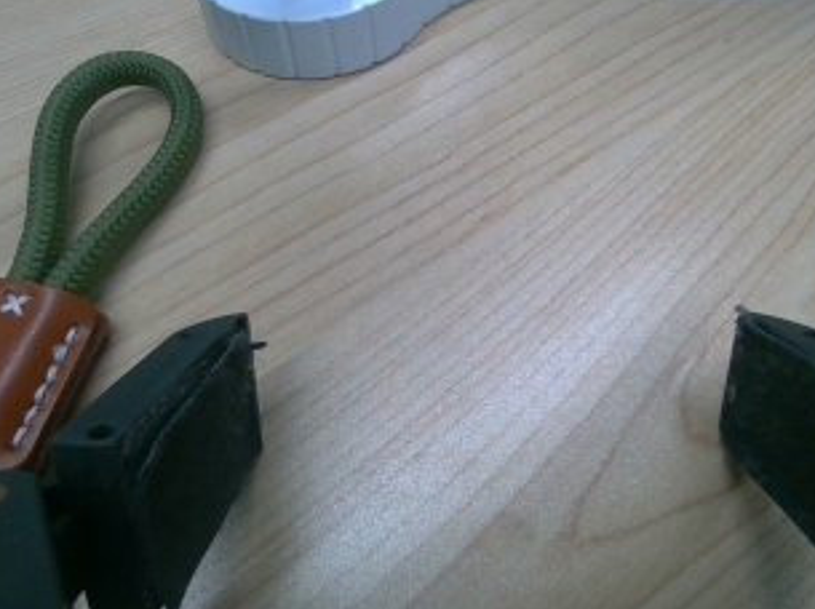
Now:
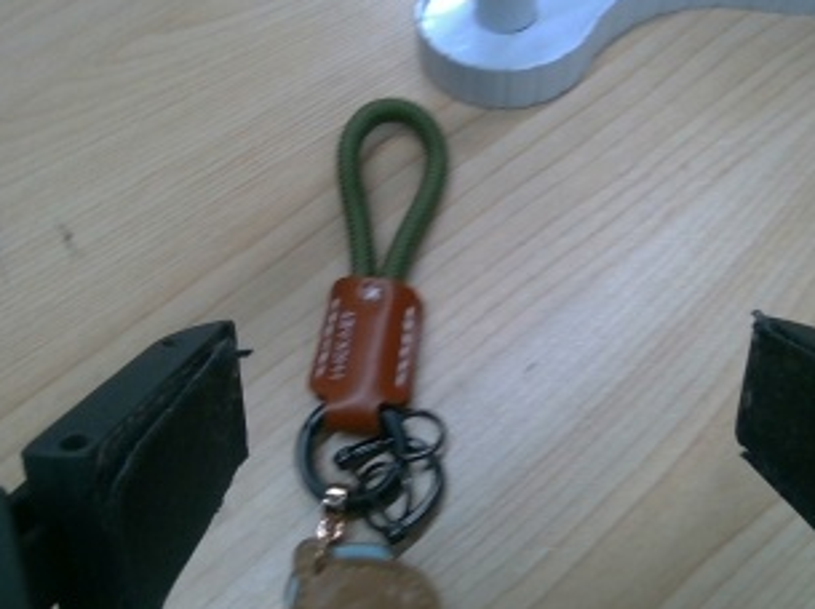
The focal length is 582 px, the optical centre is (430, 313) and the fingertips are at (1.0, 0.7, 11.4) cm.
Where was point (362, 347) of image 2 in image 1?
out of view
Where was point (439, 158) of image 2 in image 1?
[181, 132]
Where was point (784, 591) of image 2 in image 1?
out of view
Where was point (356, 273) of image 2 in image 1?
[11, 276]
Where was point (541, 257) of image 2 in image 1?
[300, 268]
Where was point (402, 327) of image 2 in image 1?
[52, 355]
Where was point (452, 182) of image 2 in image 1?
[206, 166]
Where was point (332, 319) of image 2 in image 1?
out of view
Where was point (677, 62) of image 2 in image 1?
[527, 37]
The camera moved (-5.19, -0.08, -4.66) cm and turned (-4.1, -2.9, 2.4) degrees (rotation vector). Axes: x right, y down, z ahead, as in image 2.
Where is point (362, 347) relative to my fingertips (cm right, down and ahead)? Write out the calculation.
In image 1: out of view, so can't triangulate
Estimated depth: about 14.3 cm
Right of the camera = (x - centre x) * depth / focal length = (362 - 430) * 14.3 / 582 = -1.7 cm
Down from the camera = (y - centre y) * depth / focal length = (347 - 313) * 14.3 / 582 = 0.8 cm
From the fingertips = (right, down, depth) - fingertips = (-1.7, 0.8, 14.3) - (1.0, 0.7, 11.4) = (-2.7, 0.1, 2.9) cm
Between the fingers? no
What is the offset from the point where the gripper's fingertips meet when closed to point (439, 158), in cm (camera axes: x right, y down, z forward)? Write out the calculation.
In image 1: (181, 132)
Lens distortion: small
With the camera's turn undone = (181, 132) rotated by (4.1, 2.9, -2.4) degrees = (201, 100)
Shift in x = 201 - 439 = -238 px
Pixels from centre = 201 - 430 = -229 px
Depth = (focal length * move right - pixels from centre * move ahead) / shift = (582 * (-5.19) - (-229) * (-4.66)) / (-238) = (-3020.58 - 1067.14) / (-238) = -4087.72 / (-238) = 17.2 cm
Right of the camera = (x - centre x) * depth / focal length = (439 - 430) * 17.2 / 582 = 0.3 cm
Down from the camera = (y - centre y) * depth / focal length = (158 - 313) * 17.2 / 582 = -4.6 cm
From the fingertips = (right, down, depth) - fingertips = (0.3, -4.6, 17.2) - (1.0, 0.7, 11.4) = (-0.7, -5.3, 5.8) cm
Between the fingers? no
